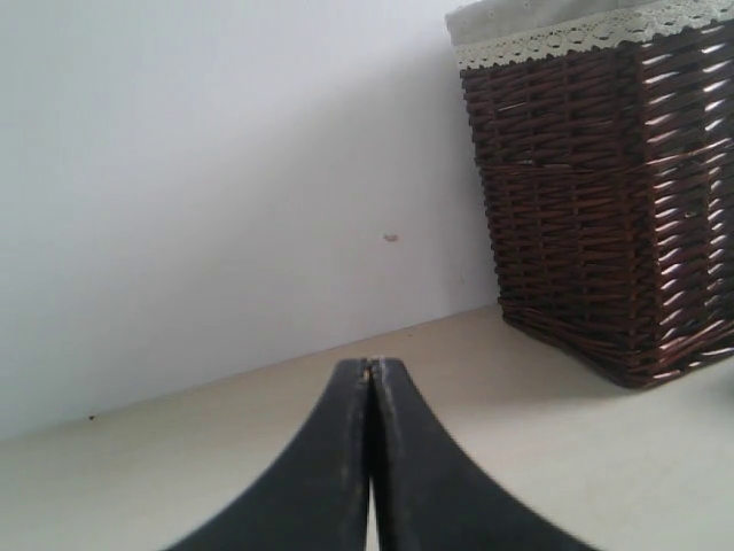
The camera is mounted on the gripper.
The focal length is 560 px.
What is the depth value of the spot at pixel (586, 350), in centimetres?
54.7 cm.
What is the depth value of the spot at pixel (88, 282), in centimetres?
64.2 cm.
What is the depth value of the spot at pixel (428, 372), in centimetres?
60.5 cm.
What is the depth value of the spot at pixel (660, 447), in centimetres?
42.6 cm.
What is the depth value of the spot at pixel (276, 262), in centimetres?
67.6 cm.
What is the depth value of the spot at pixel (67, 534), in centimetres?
48.2 cm.
